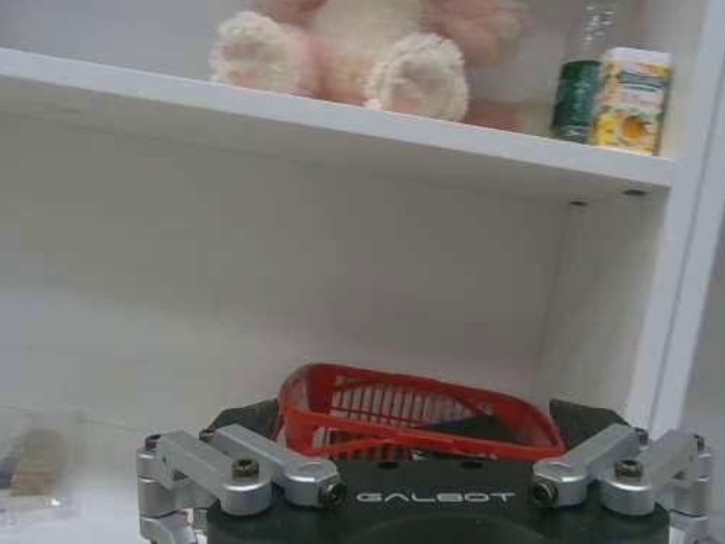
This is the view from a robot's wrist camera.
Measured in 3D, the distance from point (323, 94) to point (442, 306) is 10.4 in.
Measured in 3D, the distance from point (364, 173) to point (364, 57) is 6.4 in.
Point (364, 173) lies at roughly 24.2 in from the camera.
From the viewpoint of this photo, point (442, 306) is 24.6 in away.
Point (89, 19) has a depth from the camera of 24.8 in.
